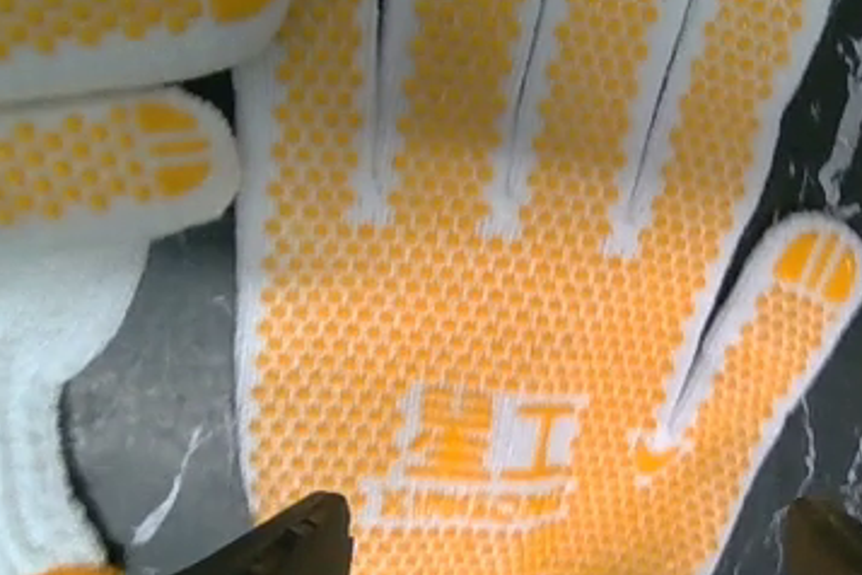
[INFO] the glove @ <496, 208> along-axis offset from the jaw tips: 2.8 inches
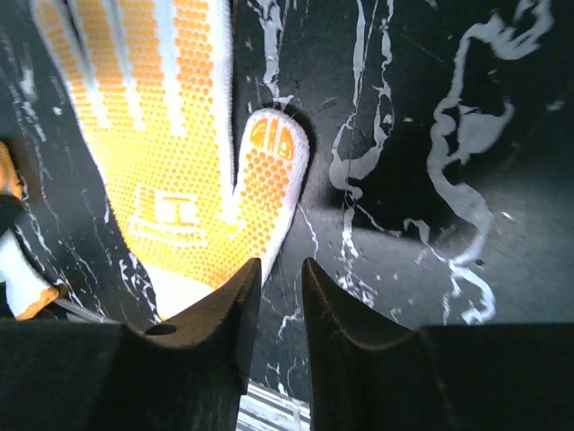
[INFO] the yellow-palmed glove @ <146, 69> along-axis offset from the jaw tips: 3.0 inches
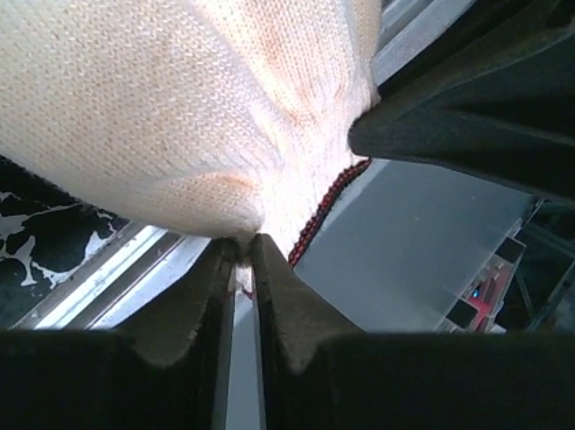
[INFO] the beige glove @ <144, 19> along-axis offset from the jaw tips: 0.4 inches
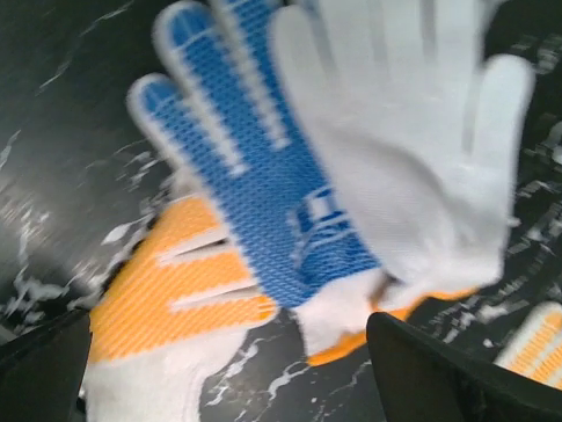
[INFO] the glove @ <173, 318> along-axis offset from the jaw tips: 2.3 inches
